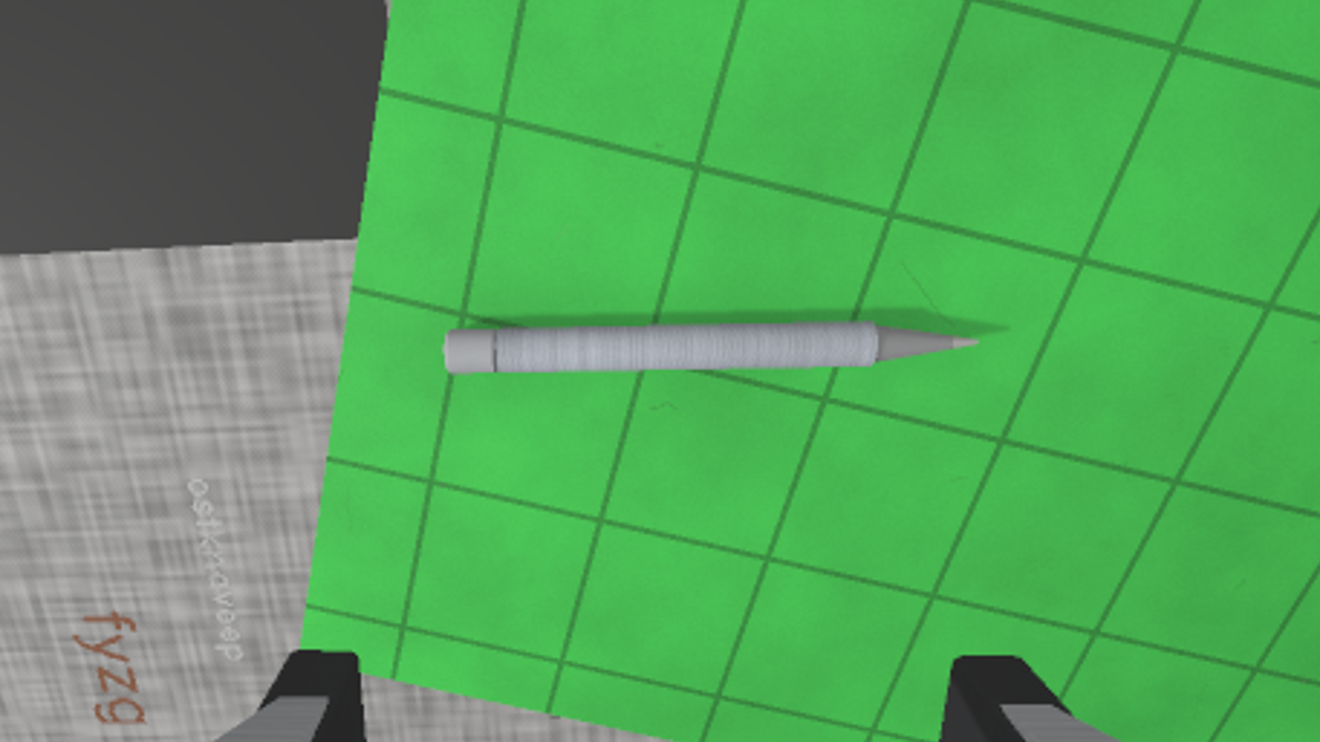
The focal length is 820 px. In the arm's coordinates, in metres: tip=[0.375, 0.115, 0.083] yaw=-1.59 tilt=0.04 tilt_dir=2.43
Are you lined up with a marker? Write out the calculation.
Marker: at (685, 347)
Spot straight below the gripper: (622, 403)
Gap right in the image ≈ 0.016 m
Gap up in the image ≈ 0.017 m
Image right, in the arm's axes = (cos(yaw), sin(yaw)) = (cos(-1.59), sin(-1.59)) = (-0.019, -1.000)
Image up, in the arm's axes = (-sin(yaw), cos(yaw)) = (1.000, -0.019)
Move = gap right × image right + gap up × image up = 0.016 × (-0.019, -1.000) + 0.017 × (1.000, -0.019) = (0.017, -0.016) m
Target = tip + move = (0.375, 0.115) + (0.017, -0.016) = (0.392, 0.099) m
Distance to move = √(0.017² + (-0.016)²) = 0.023 m
Lined up (within 0.02 m)? 0.023 ≥ 0.02, so no
